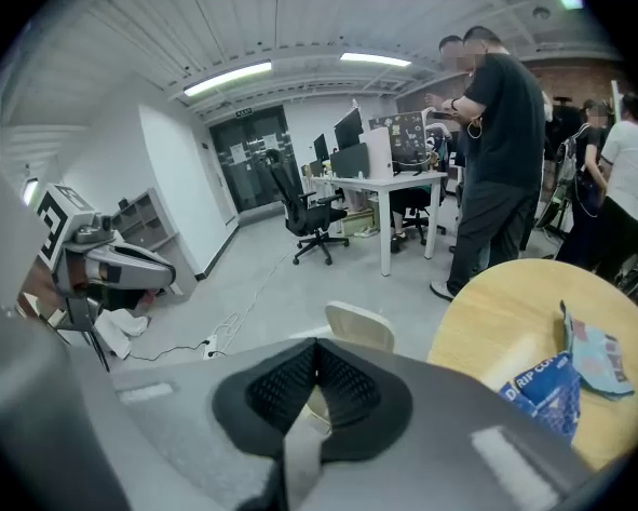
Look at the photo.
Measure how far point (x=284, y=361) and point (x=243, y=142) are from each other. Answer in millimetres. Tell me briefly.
approx 4712 millimetres

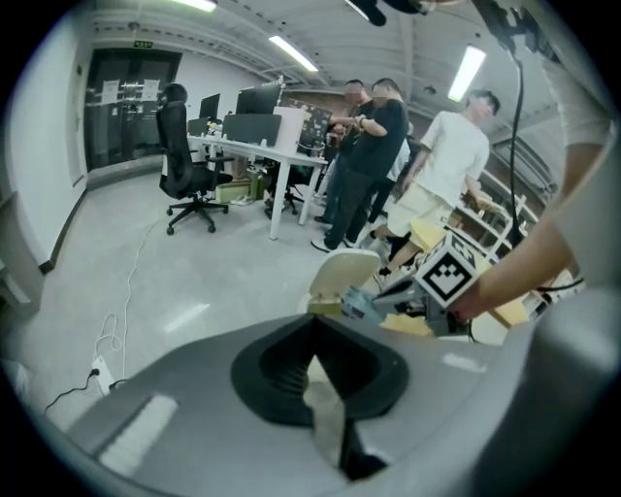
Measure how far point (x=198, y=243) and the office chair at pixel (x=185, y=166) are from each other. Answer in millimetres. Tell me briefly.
approx 598 millimetres

